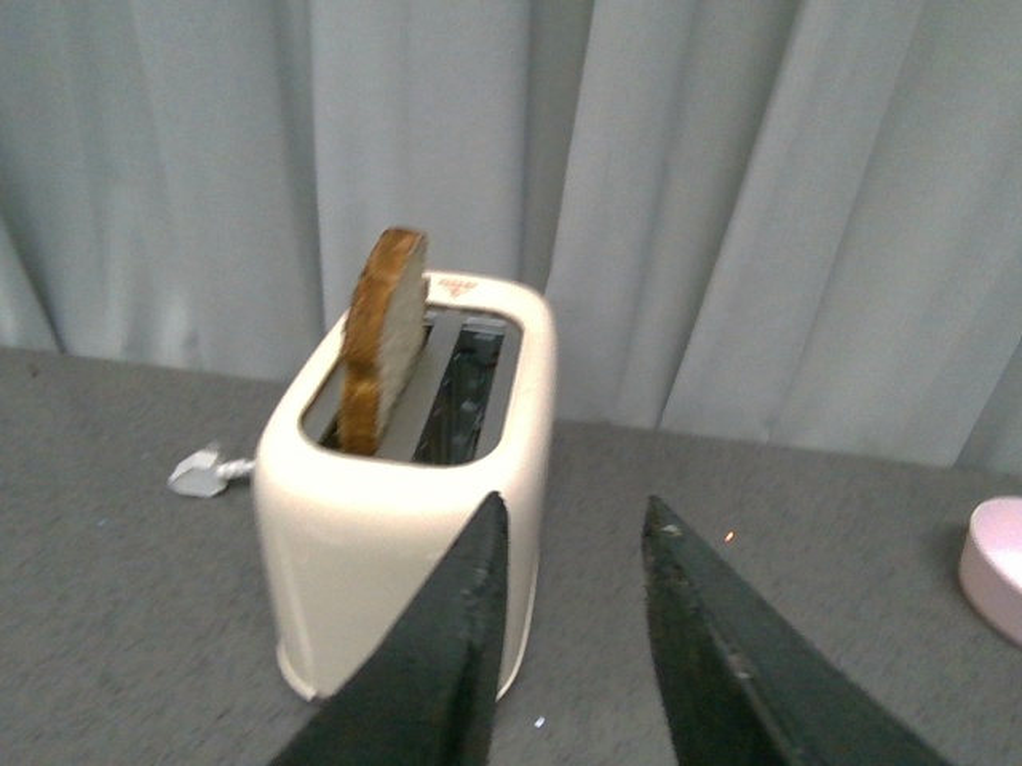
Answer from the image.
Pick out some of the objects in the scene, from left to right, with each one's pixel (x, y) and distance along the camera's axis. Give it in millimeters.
white toaster: [348, 541]; 266 mm
brown bread slice: [385, 321]; 265 mm
gray curtain: [789, 222]; 463 mm
pink bowl: [990, 565]; 412 mm

